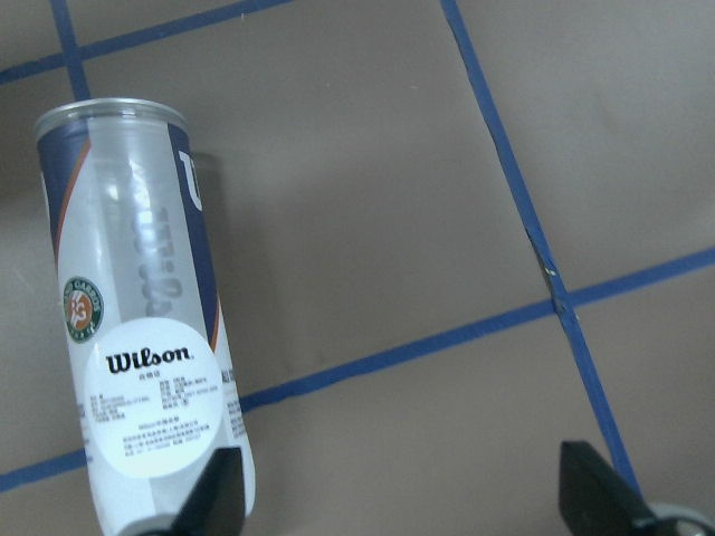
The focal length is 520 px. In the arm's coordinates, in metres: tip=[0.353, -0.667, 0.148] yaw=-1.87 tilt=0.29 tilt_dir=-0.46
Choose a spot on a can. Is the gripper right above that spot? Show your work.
Can: at (170, 458)
Going straight down, the gripper lands at: (372, 415)
Error right in the image ≈ -0.092 m
Error up in the image ≈ -0.010 m
Image right, in the arm's axes = (cos(yaw), sin(yaw)) = (cos(-1.87), sin(-1.87)) = (-0.295, -0.956)
Image up, in the arm's axes = (-sin(yaw), cos(yaw)) = (0.956, -0.295)
Move = error right × image right + error up × image up = -0.092 × (-0.295, -0.956) + (-0.010) × (0.956, -0.295) = (0.018, 0.091) m
New position = tip + move = (0.353, -0.667) + (0.018, 0.091) = (0.371, -0.576) m
Distance to move = √(0.018² + 0.091²) = 0.093 m
Lined up (within 0.02 m)? 0.093 ≥ 0.02, so no
